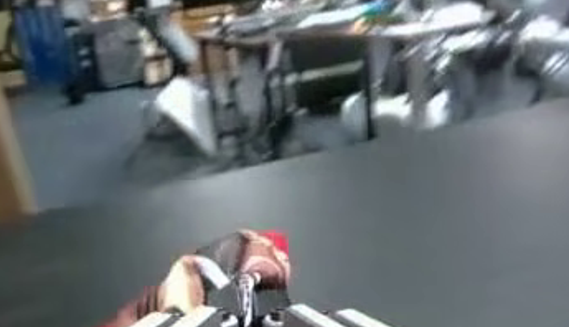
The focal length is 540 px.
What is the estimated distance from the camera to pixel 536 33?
5.516 ft

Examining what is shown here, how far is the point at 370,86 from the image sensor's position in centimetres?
256.1

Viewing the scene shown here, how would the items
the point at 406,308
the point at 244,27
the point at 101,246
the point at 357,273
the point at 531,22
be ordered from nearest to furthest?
1. the point at 406,308
2. the point at 357,273
3. the point at 101,246
4. the point at 531,22
5. the point at 244,27

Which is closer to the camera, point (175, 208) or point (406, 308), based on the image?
point (406, 308)

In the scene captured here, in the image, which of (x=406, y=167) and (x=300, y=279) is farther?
(x=406, y=167)

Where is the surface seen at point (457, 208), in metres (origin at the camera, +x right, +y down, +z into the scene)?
(0.156, 0.042, 0.514)

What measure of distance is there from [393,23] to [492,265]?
1.487 meters

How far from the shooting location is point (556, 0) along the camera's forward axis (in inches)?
76.16

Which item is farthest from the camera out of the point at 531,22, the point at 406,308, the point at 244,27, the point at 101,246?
the point at 244,27

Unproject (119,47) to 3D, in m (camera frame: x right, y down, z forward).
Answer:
(-1.885, -1.323, 6.008)

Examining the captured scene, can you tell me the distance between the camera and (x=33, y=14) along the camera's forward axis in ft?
21.510

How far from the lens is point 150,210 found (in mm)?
578

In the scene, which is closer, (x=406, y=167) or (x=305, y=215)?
(x=305, y=215)

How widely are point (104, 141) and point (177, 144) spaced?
734 millimetres

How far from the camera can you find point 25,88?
6.757m

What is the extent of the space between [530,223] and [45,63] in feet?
23.775

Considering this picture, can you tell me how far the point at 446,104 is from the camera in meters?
3.211

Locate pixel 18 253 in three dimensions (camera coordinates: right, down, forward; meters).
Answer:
(-0.263, 0.089, 0.508)

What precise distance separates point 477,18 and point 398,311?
1.498 meters

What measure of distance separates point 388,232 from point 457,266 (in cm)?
7.5

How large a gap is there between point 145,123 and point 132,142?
0.636ft

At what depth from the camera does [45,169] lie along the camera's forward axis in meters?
3.548

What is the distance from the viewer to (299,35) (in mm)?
2158
